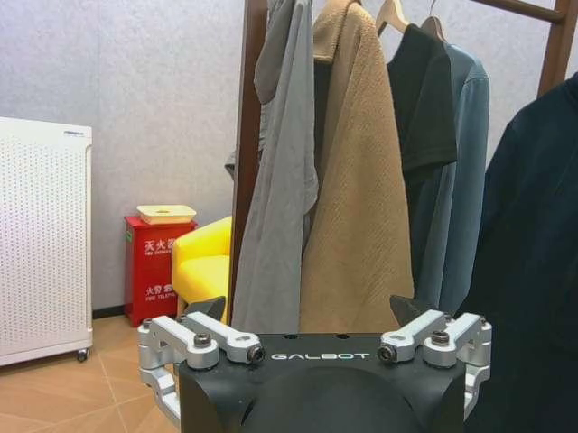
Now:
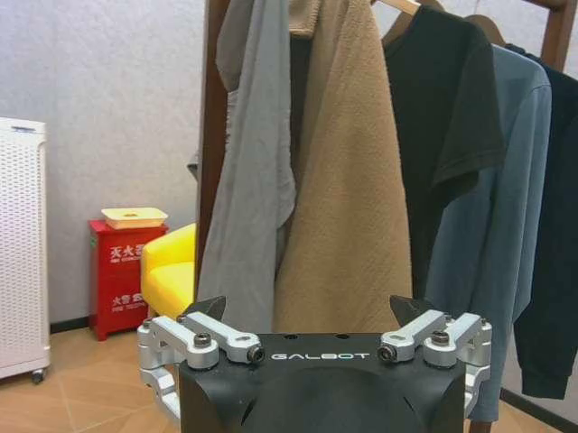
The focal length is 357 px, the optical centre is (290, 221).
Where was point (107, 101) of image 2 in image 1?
[143, 106]
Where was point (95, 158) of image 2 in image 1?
[131, 159]
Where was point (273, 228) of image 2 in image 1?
[301, 214]
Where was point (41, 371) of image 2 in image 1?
[85, 350]
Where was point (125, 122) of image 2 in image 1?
[159, 125]
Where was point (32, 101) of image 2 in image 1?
[78, 107]
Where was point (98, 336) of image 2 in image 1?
[133, 322]
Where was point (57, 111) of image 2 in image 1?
[99, 116]
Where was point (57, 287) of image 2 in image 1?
[96, 277]
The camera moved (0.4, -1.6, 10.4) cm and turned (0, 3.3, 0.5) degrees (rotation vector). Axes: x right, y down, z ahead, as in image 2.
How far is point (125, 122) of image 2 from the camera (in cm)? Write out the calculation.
Match in image 1: (159, 125)
Lens distortion: small
Without the rotation = (159, 125) rotated by (0, -3.3, -0.5) degrees = (134, 124)
Shift in x = 134 − 125 = 9 px, too small to triangulate
Estimated depth ≈ 185.5 cm
